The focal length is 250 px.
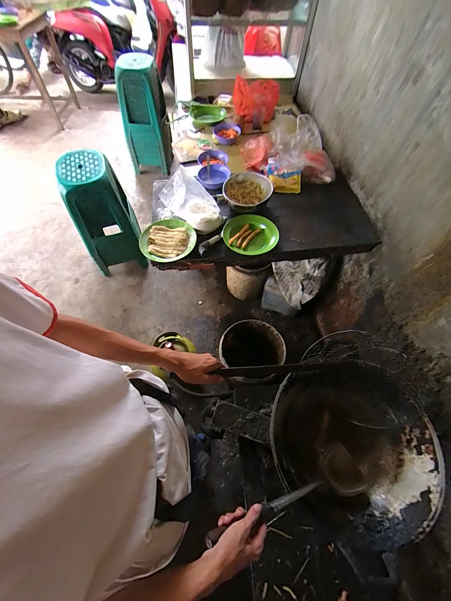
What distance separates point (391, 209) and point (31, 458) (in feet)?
3.844

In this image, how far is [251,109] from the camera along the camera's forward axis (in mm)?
1432

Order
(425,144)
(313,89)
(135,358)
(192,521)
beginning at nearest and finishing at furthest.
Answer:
(135,358) → (425,144) → (192,521) → (313,89)

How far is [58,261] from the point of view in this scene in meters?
1.851

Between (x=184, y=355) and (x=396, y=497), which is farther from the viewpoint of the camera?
(x=396, y=497)

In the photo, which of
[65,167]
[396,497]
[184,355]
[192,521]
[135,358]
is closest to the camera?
[135,358]

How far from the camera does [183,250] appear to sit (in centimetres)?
95.0

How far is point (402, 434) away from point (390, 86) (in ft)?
3.841

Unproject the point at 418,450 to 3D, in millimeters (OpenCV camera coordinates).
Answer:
(510, 401, 655)

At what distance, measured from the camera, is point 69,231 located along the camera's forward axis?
200.1 centimetres

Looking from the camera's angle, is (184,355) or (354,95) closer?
(184,355)

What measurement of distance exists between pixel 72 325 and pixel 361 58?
144.0 cm

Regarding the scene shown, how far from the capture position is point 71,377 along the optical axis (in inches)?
11.31

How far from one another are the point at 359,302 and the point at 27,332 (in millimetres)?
1230

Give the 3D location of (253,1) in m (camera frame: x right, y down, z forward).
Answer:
(0.142, -1.564, 1.328)

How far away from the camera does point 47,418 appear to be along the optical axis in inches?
8.92

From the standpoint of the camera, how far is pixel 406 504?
0.605 meters

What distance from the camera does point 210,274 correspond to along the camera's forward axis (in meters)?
1.840

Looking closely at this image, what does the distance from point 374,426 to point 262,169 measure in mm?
1160

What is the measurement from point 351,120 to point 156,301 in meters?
1.480

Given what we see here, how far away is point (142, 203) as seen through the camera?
7.378ft

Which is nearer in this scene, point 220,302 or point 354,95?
point 354,95

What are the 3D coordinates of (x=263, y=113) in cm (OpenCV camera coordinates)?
(21.0, -105.1, 142.0)
